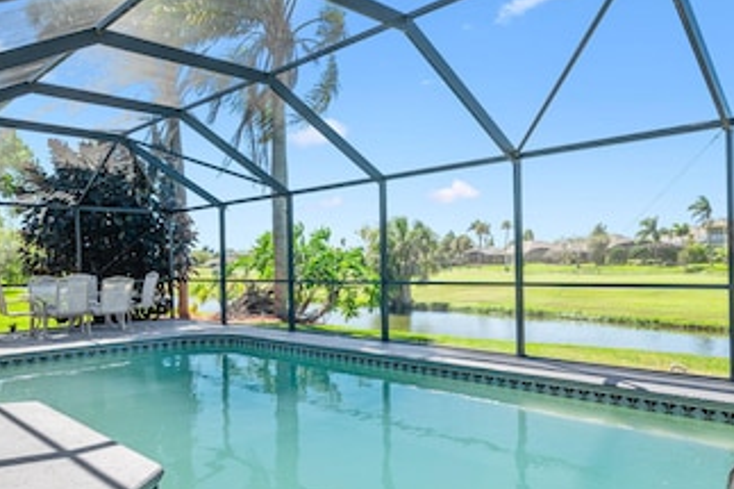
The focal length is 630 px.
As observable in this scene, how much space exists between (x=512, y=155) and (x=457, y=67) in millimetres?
1163

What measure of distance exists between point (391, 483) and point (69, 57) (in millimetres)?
5246

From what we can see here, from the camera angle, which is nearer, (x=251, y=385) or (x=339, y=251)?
(x=251, y=385)

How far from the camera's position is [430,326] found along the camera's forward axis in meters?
18.1

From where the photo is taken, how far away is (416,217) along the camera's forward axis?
21098 millimetres

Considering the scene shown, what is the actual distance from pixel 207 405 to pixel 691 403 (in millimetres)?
4582

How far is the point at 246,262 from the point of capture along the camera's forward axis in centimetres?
1545

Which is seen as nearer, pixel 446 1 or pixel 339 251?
pixel 446 1

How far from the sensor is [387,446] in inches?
198

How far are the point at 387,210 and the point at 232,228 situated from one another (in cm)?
393

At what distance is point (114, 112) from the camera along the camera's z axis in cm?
924

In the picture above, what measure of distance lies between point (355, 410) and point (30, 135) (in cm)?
768

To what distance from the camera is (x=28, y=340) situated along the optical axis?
31.8 ft

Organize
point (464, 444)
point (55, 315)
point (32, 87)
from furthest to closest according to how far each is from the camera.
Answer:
point (55, 315) > point (32, 87) > point (464, 444)

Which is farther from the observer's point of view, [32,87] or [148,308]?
[148,308]

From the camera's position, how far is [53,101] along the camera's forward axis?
8.43 metres

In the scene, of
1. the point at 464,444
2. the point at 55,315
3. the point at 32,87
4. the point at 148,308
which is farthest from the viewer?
the point at 148,308

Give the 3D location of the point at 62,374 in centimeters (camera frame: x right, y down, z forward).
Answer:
(-374, 162, 811)

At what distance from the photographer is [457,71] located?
648 cm

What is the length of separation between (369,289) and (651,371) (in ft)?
30.6

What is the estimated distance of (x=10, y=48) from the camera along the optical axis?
5571 millimetres

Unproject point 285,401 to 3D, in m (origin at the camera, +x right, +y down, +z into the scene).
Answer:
(-0.84, 1.66, 6.68)

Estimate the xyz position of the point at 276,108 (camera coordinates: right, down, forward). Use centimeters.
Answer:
(-118, -180, 859)
